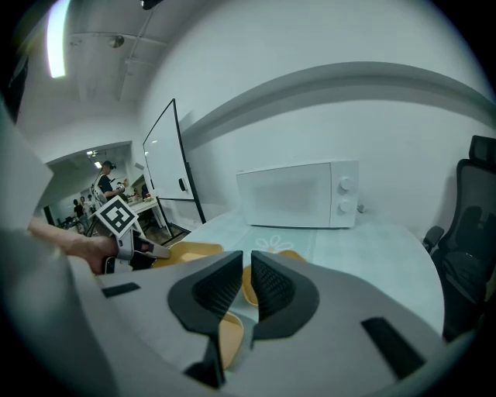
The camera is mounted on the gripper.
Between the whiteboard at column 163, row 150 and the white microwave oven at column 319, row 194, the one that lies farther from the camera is the whiteboard.
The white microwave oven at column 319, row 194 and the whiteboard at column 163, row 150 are 138.2 cm apart.
